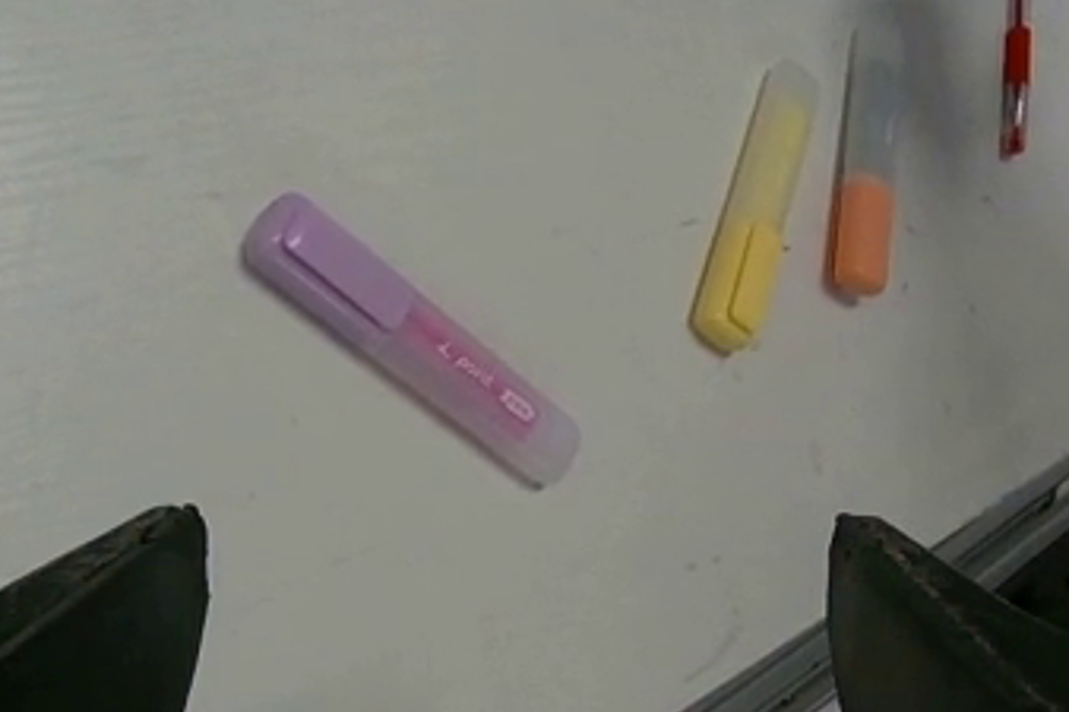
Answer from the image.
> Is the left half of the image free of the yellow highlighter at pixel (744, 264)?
yes
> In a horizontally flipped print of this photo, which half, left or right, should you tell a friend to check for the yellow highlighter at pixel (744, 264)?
left
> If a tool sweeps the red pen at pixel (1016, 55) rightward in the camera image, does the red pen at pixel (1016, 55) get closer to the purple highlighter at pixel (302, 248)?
no
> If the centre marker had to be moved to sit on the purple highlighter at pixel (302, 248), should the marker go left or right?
left
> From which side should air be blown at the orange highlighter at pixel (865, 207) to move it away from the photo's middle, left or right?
left
